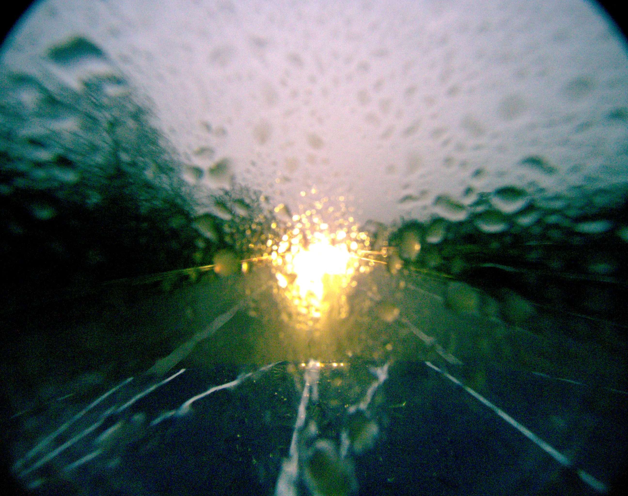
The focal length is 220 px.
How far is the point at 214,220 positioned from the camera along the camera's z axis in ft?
181

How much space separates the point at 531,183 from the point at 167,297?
8789cm

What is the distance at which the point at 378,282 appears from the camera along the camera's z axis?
985 cm

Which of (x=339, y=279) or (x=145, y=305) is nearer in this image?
(x=145, y=305)

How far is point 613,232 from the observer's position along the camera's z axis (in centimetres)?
4220

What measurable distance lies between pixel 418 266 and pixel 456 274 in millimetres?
4171

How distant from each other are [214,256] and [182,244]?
16.2 ft

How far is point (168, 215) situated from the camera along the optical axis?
1327 inches

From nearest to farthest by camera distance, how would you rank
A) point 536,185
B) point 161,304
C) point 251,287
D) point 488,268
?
1. point 161,304
2. point 251,287
3. point 488,268
4. point 536,185

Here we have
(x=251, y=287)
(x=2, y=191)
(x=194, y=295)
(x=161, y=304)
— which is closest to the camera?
(x=161, y=304)

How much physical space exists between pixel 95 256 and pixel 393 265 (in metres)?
18.8

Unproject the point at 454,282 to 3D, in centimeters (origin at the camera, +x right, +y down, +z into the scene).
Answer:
(600, 137, 949)

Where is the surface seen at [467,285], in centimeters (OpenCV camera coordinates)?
(615, 140, 894)

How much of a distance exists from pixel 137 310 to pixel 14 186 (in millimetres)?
34450

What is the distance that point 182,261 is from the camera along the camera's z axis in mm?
16464

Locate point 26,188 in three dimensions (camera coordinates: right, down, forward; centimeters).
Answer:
(-3301, -704, 2521)

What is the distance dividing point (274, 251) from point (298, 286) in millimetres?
46540

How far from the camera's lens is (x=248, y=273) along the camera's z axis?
15.9 m

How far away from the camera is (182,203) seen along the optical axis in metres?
32.9

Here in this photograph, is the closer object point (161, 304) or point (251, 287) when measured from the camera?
point (161, 304)

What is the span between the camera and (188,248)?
17.2 meters

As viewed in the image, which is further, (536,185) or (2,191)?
(536,185)

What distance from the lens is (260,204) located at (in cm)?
7166
